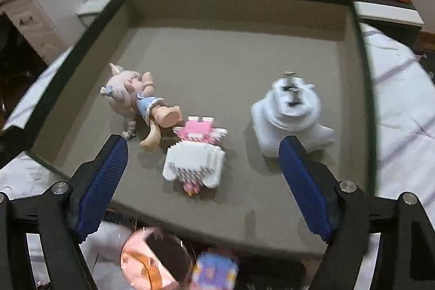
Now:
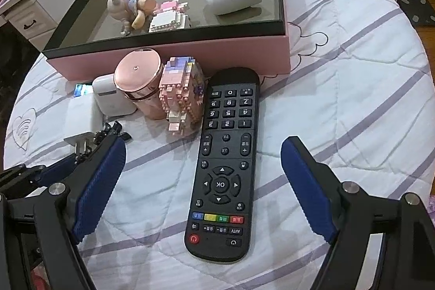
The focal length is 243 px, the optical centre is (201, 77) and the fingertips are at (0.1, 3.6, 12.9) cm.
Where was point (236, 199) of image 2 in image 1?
out of view
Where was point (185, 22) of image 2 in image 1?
[221, 168]
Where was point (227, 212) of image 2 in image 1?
out of view
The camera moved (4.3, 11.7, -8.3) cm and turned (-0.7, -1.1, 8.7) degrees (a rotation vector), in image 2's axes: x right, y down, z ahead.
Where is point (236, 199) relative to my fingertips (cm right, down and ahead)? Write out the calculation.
Same point in image 1: out of view, so can't triangulate
Estimated depth ≈ 14.5 cm
Right of the camera ≈ 2.3 cm
Down from the camera ≈ 8.1 cm
From the fingertips = (right, down, depth) − fingertips = (2.3, 8.1, 14.5) − (0.1, 3.6, 12.9) = (2.2, 4.5, 1.6) cm
Between the fingers? no
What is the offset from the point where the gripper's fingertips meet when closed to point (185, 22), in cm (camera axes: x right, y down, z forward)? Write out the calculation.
Same point in image 1: (221, 168)
Lens distortion: small
Without the rotation = (221, 168) rotated by (0.7, 1.1, -8.7) degrees = (239, 160)
Disparity in y = 160 − 22 = 138 px
Pixels from centre = 160 − 77 = 83 px
Depth = (focal length × move down − pixels from centre × move ahead) / disparity = (243 × 11.7 − 83 × (-8.3)) / 138 = (2843.1 − (-688.9)) / 138 = 3532 / 138 = 25.6 cm
Right of the camera = (x − centre x) × depth / focal length = (185 − 201) × 25.6 / 243 = -1.7 cm
Down from the camera = (y − centre y) × depth / focal length = (22 − 77) × 25.6 / 243 = -5.8 cm
From the fingertips = (right, down, depth) − fingertips = (-1.7, -5.8, 25.6) − (0.1, 3.6, 12.9) = (-1.8, -9.4, 12.7) cm
Between the fingers? no
